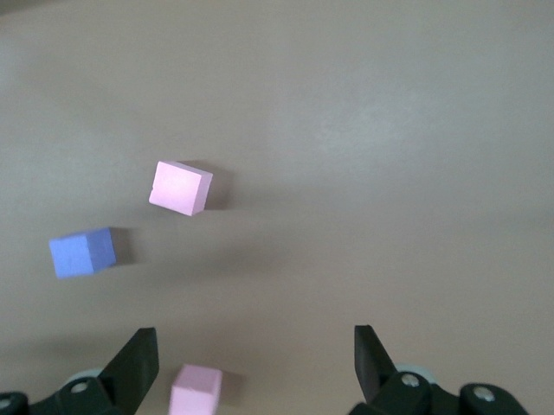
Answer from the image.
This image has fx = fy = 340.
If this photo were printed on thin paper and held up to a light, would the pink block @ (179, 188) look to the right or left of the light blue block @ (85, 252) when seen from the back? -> Left
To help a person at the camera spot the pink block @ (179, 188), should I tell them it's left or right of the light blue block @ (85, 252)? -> Right
